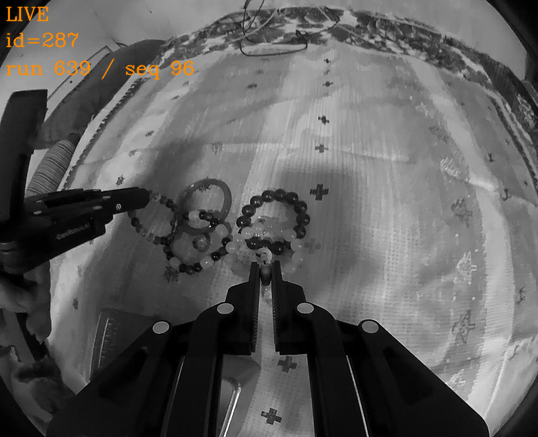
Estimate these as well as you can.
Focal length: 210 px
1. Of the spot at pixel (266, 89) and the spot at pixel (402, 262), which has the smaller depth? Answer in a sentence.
Out of the spot at pixel (266, 89) and the spot at pixel (402, 262), closest to the camera is the spot at pixel (402, 262).
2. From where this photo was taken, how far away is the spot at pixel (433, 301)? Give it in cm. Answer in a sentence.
Looking through the camera, the spot at pixel (433, 301) is about 14.3 centimetres away.
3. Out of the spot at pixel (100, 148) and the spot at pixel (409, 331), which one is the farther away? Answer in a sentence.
Of the spot at pixel (100, 148) and the spot at pixel (409, 331), the one sitting further away is the spot at pixel (100, 148).
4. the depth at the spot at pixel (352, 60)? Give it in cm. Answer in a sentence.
From where the picture was taken, the spot at pixel (352, 60) is about 33.1 centimetres away.
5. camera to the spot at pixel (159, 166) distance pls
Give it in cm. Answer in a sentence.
The spot at pixel (159, 166) is at a depth of 28.6 centimetres.
